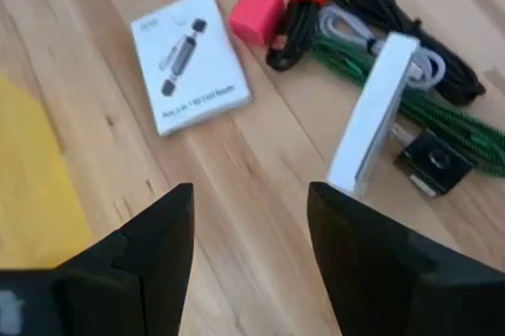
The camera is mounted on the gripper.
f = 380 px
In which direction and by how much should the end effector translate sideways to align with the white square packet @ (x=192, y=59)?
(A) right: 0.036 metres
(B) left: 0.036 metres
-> (B) left: 0.036 metres
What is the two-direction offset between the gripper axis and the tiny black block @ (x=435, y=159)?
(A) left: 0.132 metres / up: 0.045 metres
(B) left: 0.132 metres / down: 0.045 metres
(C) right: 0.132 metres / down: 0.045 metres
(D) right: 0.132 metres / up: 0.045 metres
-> (C) right: 0.132 metres / down: 0.045 metres
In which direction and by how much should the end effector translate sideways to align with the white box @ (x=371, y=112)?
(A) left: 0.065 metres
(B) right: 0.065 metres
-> (B) right: 0.065 metres
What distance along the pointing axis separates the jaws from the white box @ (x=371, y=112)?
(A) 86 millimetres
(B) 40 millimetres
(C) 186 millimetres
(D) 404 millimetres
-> (A) 86 millimetres
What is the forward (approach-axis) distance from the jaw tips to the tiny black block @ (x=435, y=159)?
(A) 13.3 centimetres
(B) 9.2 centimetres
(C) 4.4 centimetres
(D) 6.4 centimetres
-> (A) 13.3 centimetres
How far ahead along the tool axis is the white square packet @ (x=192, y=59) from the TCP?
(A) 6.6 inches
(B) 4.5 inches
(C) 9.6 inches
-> (C) 9.6 inches
